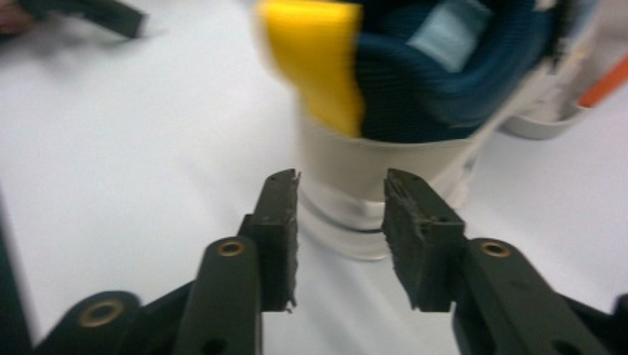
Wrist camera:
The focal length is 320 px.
Query: Tell me how far into the scene the spot at <329, 191> sits, measured from the camera.
(A) 311 mm
(B) 162 mm
Result: B
Query: What depth would a depth sensor at the camera report for the spot at <550, 83>?
(A) 390 mm
(B) 805 mm
(C) 189 mm
(D) 1661 mm
Result: C
Query: What is the direct line distance between the spot at <86, 144> and the spot at <131, 127>?
Result: 29 mm.
